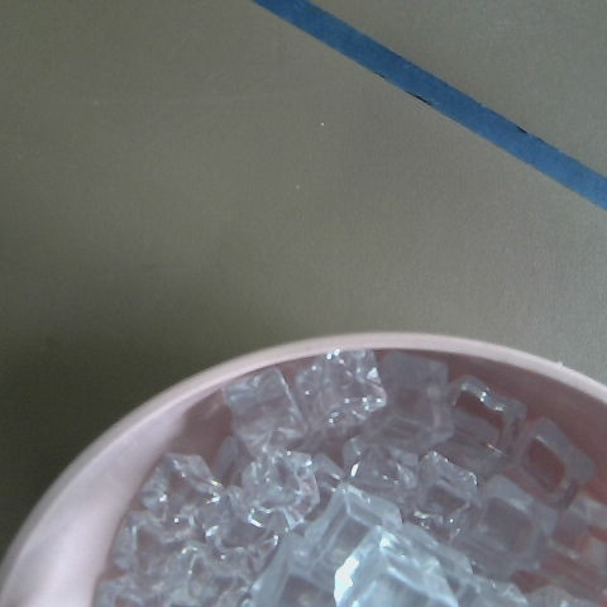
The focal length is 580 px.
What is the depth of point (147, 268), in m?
0.227
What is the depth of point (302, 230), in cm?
22.4
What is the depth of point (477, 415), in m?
0.183
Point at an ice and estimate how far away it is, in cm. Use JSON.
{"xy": [268, 423], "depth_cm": 17.6}
